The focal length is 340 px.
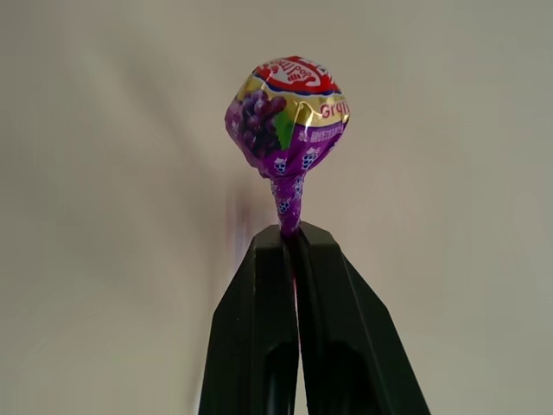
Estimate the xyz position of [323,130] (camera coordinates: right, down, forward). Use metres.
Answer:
(0.011, -0.016, 0.073)

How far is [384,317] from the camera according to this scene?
0.07 metres

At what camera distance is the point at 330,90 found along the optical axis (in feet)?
0.25

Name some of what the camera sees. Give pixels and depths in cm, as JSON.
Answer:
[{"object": "purple lollipop", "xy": [284, 111], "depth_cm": 7.1}]

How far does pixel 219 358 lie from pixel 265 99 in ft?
0.17

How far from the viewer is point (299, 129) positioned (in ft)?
0.23

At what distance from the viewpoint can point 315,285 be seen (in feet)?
0.22

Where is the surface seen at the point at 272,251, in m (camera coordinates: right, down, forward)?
(0.000, 0.010, 0.079)

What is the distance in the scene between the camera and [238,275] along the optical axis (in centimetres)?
7.4

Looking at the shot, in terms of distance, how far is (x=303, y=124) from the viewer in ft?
0.23

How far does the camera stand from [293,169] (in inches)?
2.97

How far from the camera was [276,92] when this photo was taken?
0.07m
